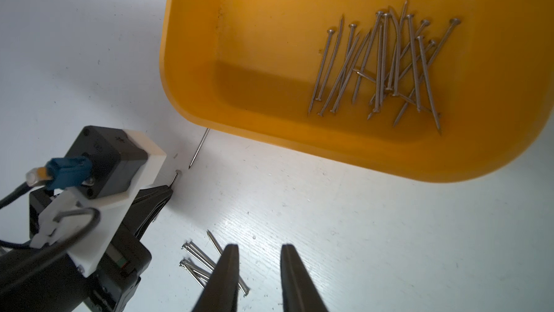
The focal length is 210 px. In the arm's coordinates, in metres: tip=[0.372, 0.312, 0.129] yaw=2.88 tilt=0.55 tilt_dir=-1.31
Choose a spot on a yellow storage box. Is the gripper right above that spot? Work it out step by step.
Yellow storage box: pixel (186, 49)
Where the gripper would land: (293, 192)
Offset right in the picture ≈ -0.091 m
Offset up in the picture ≈ 0.124 m
Picture right, in the arm's axes = (cos(yaw), sin(yaw)) = (cos(2.88), sin(2.88)) = (-0.966, 0.259)
Picture up, in the arm's axes = (-sin(yaw), cos(yaw)) = (-0.259, -0.966)
Move = offset right · picture right + offset up · picture up = -0.091 · (-0.966, 0.259) + 0.124 · (-0.259, -0.966) = (0.056, -0.143) m
New position = tip + move = (0.372, 0.312) + (0.056, -0.143) = (0.428, 0.169) m
Distance to move = √(0.056² + (-0.143)²) = 0.154 m
Lined up (within 0.02 m)? 0.154 ≥ 0.02, so no
